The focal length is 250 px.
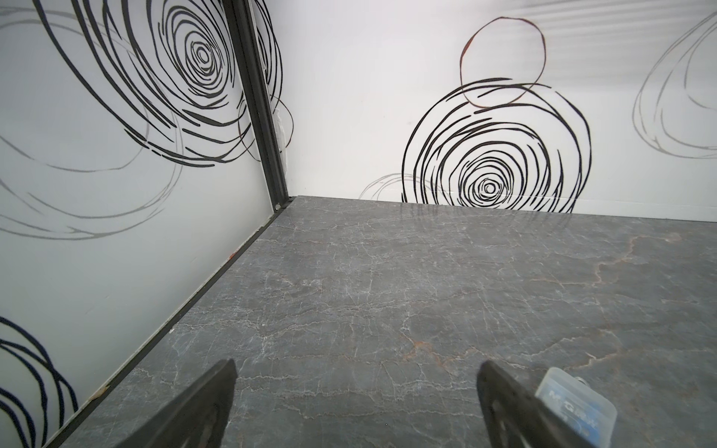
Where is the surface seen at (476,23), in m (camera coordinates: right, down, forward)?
(0.182, -0.287, 0.379)

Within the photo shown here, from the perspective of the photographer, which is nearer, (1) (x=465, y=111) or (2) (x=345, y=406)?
(2) (x=345, y=406)

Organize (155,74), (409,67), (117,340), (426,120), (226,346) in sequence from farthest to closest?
(426,120) → (409,67) → (155,74) → (117,340) → (226,346)

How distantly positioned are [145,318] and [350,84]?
17.99 inches

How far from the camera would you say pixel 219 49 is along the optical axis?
1.320ft

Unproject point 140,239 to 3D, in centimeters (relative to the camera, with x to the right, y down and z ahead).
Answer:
(-26.1, 1.5, 30.4)

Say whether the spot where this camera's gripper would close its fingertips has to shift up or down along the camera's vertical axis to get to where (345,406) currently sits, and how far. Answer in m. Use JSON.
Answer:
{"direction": "down", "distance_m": 0.085}

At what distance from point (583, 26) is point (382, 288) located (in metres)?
0.440

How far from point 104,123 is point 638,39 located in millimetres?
671

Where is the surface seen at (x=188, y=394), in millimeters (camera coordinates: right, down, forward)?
(-49, 46, 73)

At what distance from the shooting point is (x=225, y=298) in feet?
0.990

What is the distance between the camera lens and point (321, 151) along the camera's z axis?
528mm

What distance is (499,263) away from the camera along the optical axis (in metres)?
0.328

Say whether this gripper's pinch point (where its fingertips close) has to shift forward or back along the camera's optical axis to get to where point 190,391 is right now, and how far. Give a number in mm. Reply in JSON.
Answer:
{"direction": "back", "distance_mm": 22}

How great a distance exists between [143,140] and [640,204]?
750 millimetres

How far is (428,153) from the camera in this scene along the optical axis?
479 mm

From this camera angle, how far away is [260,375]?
225 millimetres

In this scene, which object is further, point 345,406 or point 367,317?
point 367,317

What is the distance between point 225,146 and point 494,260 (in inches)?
17.62

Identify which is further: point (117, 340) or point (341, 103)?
point (341, 103)

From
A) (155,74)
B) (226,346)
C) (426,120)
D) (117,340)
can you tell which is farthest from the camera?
(426,120)

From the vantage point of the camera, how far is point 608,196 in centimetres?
43.3

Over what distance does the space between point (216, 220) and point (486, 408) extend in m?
0.433

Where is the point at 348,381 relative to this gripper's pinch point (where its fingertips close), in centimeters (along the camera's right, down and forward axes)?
(-0.7, 7.5, 12.2)

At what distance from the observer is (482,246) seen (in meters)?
0.359

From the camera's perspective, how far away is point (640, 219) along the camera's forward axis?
393mm

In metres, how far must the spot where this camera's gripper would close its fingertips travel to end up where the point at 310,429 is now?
0.137
